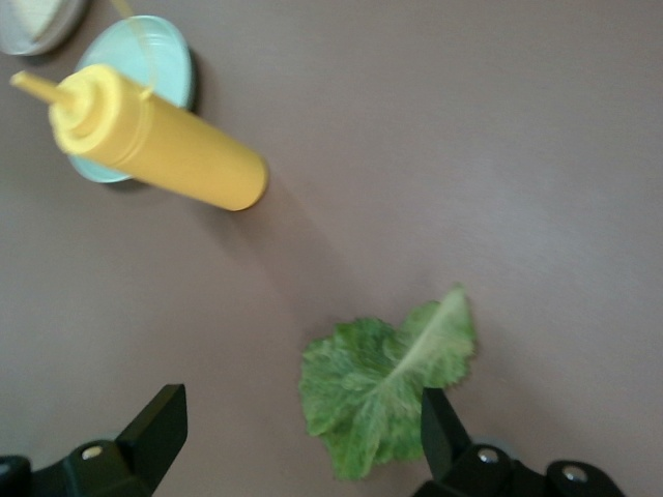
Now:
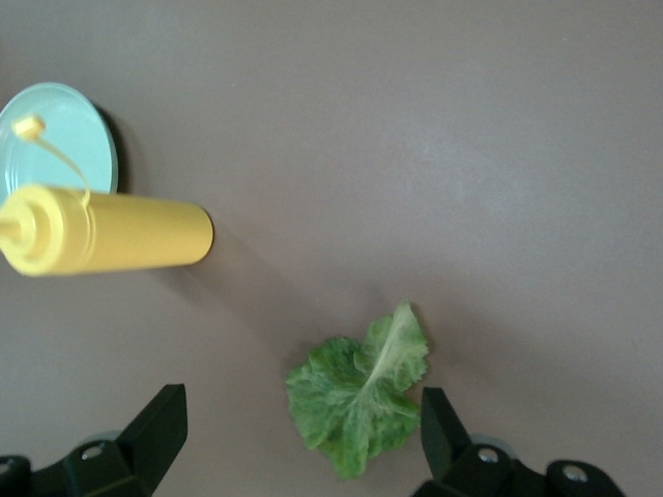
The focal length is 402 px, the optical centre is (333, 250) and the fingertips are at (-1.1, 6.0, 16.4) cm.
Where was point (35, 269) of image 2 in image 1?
[78, 149]
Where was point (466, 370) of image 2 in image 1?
[513, 386]
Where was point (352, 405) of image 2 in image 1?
[370, 395]
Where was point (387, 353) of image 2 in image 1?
[425, 342]
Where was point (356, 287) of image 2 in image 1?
[404, 266]
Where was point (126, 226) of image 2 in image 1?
[180, 137]
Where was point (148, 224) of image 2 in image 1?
[202, 145]
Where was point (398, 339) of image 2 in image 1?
[441, 327]
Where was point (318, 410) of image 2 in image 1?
[331, 394]
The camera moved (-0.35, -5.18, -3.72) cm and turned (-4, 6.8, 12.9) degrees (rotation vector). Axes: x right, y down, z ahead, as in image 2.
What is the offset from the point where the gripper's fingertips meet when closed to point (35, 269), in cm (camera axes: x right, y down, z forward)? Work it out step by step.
In image 1: (78, 149)
Lens distortion: small
Corrected for the turn = (78, 149) rotated by (4, -6.8, -12.9) degrees = (-21, 180)
Shift in y = 180 − 269 = -89 px
Pixels from centre = 180 − 250 = -70 px
Depth = (focal length × move down − pixels from centre × move ahead) / shift = (402 × (-5.18) − (-70) × (-3.72)) / (-89) = (-2082.36 − 260.4) / (-89) = -2342.76 / (-89) = 26.3 cm
Right of the camera ≈ -19.8 cm
Down from the camera ≈ 1.3 cm
Offset = (right, down, depth) − fingertips = (-19.8, 1.3, 26.3) − (-1.1, 6.0, 16.4) = (-18.7, -4.7, 9.9) cm
Would the fingertips close on that exact spot? no
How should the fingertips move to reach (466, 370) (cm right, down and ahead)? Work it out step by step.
In image 1: (513, 386)
Lens distortion: small
Corrected for the turn = (513, 386) rotated by (4, -6.8, -12.9) degrees = (477, 315)
Shift in y = 315 − 370 = -55 px
Pixels from centre = 315 − 250 = 65 px
Depth = (focal length × move down − pixels from centre × move ahead) / shift = (402 × (-5.18) − 65 × (-3.72)) / (-55) = (-2082.36 − (-241.8)) / (-55) = -1840.56 / (-55) = 33.5 cm
Right of the camera = (x − centre x) × depth / focal length = (466 − 333) × 33.5 / 402 = 11.1 cm
Down from the camera = (y − centre y) × depth / focal length = (370 − 250) × 33.5 / 402 = 10.0 cm
Offset = (right, down, depth) − fingertips = (11.1, 10.0, 33.5) − (-1.1, 6.0, 16.4) = (12.2, 4.0, 17.1) cm
Would the fingertips close on that exact spot? no
